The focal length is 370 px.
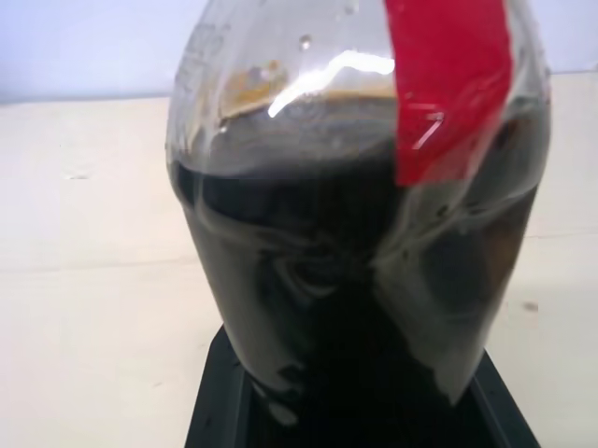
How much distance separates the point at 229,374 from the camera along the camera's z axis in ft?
0.21

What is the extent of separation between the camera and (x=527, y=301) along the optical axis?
163mm

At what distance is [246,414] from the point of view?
0.188ft

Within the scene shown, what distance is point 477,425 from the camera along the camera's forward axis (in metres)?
0.06

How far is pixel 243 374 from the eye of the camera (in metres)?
0.06

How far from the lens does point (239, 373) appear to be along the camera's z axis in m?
0.06

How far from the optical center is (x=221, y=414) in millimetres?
56

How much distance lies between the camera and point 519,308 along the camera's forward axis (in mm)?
160

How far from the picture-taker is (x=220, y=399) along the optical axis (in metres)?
0.06
